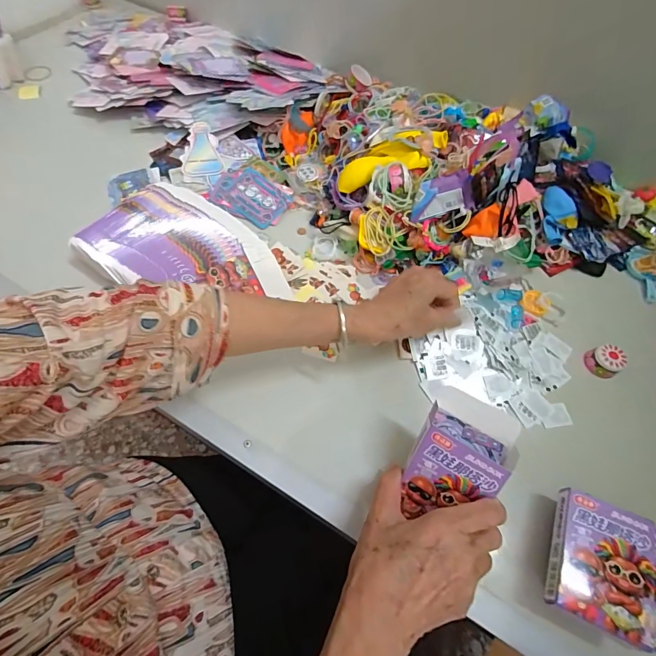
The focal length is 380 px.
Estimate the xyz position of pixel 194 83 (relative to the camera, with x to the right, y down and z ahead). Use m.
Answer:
(-0.207, -0.380, 0.587)

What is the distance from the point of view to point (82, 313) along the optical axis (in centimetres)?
25.5

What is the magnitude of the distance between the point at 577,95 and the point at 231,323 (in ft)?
2.237

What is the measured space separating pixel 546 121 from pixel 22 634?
68.8 centimetres

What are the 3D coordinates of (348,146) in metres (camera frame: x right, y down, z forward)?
(0.028, -0.251, 0.524)

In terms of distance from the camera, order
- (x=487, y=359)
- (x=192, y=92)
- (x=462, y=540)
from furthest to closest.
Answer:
(x=192, y=92)
(x=487, y=359)
(x=462, y=540)

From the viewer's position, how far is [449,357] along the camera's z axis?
16.27 inches

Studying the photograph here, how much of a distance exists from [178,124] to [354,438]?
529mm

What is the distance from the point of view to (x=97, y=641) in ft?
0.791

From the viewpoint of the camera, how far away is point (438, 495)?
305mm

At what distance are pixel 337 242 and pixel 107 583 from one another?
405mm

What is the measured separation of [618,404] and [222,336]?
423mm

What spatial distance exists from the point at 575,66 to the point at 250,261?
1.932 feet

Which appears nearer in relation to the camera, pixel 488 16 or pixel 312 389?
pixel 312 389

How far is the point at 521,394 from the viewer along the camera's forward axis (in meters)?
0.405

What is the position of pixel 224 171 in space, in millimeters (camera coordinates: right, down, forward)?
(-147, -223, 537)

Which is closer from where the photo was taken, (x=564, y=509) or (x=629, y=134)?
(x=564, y=509)

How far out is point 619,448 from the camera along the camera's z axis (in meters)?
0.387

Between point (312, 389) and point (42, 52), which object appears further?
point (42, 52)

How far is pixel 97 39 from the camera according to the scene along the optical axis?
692mm

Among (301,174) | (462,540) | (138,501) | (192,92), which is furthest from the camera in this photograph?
(192,92)

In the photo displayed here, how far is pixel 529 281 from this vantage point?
1.599 feet

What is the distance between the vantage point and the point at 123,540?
0.322 metres
